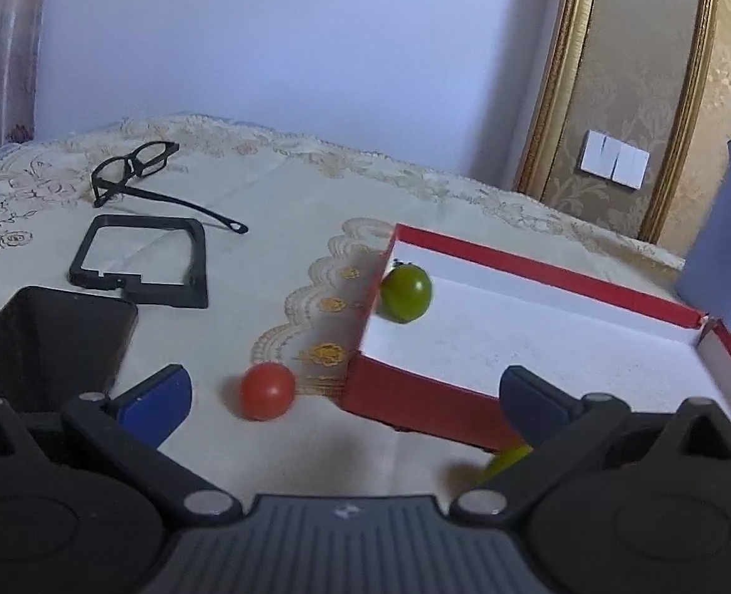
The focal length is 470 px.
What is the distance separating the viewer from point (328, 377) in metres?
0.239

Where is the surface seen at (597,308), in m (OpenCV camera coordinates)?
(0.197, 0.013, 0.364)

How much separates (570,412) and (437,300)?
0.242 m

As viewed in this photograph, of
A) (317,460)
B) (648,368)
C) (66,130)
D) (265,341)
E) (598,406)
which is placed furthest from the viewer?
(66,130)

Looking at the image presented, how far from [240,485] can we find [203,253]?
19.1 centimetres

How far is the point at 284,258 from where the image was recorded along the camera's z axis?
35.0 centimetres

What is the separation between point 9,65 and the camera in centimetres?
81.6

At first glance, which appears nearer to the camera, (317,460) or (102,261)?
(317,460)

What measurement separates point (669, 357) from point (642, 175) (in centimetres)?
75.5

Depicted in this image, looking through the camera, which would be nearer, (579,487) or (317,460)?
(579,487)

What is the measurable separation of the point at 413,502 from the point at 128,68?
114.7 centimetres

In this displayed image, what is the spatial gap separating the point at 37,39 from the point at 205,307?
1.138m

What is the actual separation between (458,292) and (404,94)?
2.369 feet

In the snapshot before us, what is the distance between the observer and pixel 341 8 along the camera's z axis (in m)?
0.848

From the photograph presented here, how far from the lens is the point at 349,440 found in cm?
20.6

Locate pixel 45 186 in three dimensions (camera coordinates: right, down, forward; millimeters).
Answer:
(-303, -98, 358)

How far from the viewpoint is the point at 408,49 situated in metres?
0.891

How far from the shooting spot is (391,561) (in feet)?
0.165

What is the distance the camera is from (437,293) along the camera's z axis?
34.6cm

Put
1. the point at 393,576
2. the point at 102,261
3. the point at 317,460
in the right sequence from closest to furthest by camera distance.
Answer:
the point at 393,576 < the point at 317,460 < the point at 102,261

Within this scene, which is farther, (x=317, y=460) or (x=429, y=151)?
(x=429, y=151)

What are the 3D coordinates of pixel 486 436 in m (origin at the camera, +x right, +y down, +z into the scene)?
(0.058, 0.067, 0.212)

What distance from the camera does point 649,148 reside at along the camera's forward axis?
88.1cm
